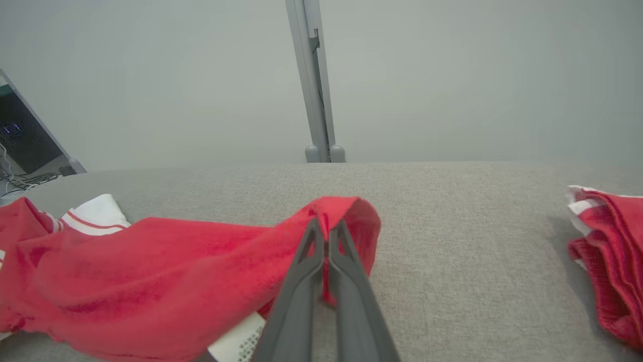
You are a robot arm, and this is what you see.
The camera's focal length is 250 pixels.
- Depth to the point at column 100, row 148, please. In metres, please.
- Around 0.879 m.
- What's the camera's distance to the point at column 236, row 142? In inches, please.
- Somewhere near 29.0 in.
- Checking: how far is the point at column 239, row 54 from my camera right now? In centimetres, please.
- Approximately 57.7 cm.
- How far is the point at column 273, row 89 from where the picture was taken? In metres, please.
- The depth is 0.614 m.
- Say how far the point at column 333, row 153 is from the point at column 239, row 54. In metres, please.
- The distance is about 0.328 m.
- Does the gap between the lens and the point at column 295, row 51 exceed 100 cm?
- No
